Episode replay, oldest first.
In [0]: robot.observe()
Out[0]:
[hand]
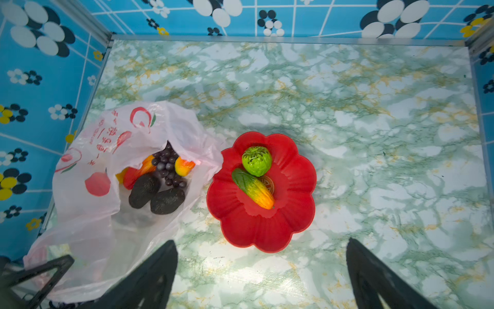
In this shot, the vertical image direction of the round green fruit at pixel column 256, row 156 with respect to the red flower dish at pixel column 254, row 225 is up.
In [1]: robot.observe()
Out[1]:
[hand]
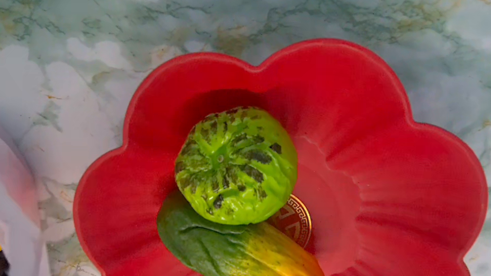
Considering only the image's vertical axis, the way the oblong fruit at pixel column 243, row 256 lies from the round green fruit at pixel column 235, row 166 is down.
